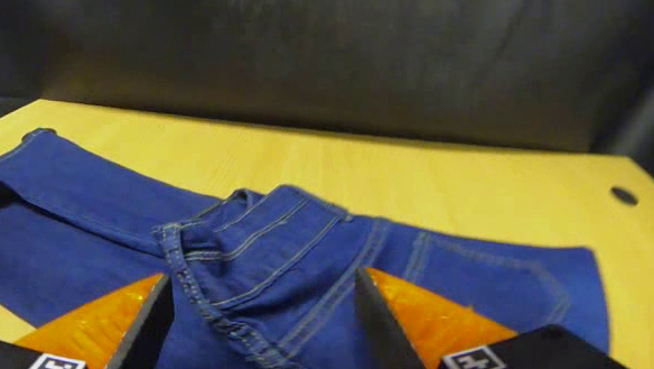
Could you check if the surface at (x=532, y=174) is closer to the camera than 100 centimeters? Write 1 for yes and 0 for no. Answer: 1
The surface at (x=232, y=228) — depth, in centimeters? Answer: 24.2
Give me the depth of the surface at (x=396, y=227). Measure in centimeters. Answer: 29.5
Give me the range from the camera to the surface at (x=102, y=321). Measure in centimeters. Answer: 9.7
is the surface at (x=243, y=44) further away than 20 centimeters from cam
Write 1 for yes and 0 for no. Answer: 1
